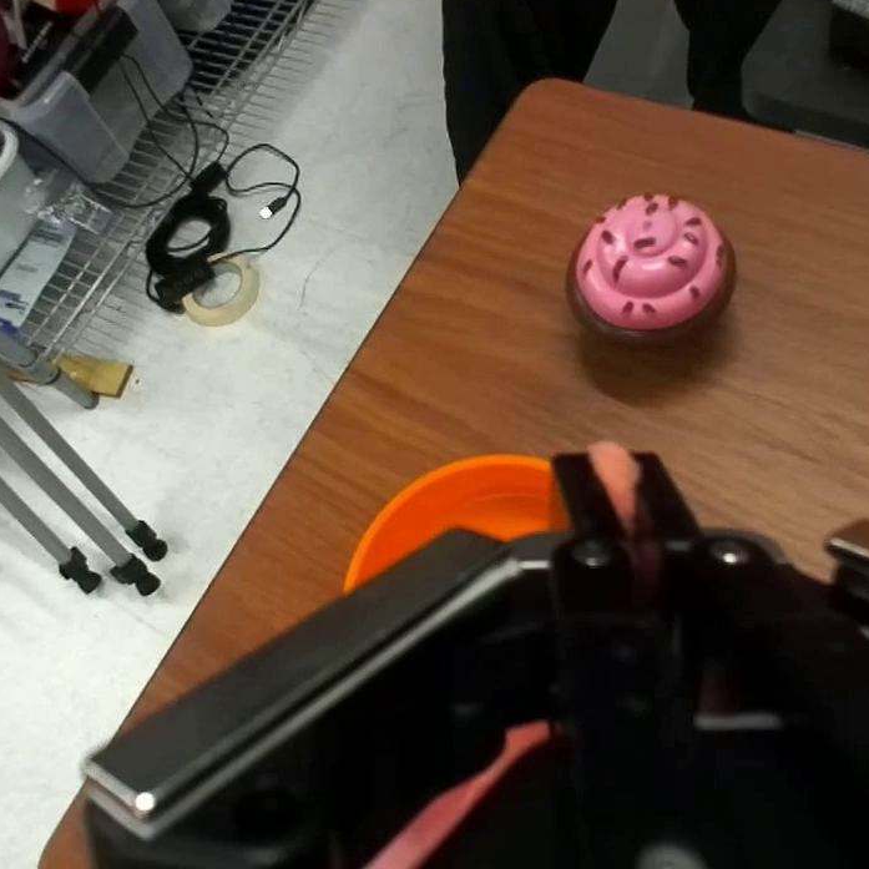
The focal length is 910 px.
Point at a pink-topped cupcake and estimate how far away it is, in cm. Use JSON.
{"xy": [651, 278], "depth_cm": 26.1}
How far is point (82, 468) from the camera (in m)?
1.075
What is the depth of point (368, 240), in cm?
132.0
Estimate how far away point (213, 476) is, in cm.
122.4
